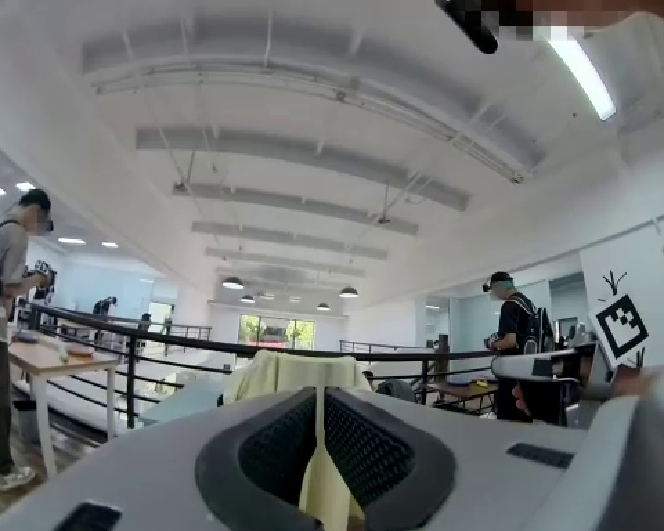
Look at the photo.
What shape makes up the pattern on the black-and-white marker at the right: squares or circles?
Squares
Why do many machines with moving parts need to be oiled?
Oil reduces friction, so the parts move smoothly and wear out more slowly.
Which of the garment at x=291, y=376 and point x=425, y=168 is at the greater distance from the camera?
point x=425, y=168
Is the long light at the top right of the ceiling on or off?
It is on
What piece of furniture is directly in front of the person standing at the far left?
Table
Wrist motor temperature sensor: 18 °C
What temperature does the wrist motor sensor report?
18 °C
